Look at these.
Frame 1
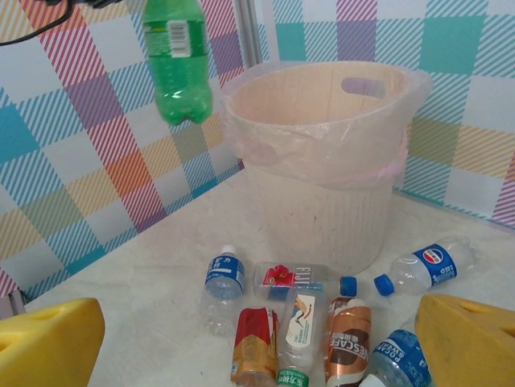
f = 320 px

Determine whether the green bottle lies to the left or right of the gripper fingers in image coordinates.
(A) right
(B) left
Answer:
B
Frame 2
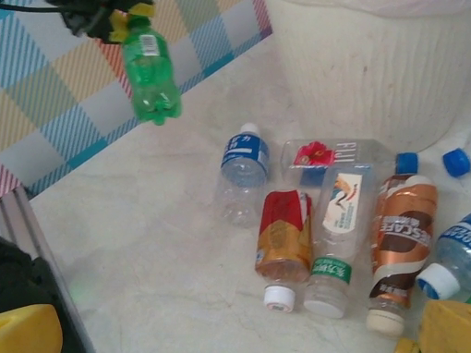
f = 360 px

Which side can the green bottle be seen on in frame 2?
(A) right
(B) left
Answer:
B
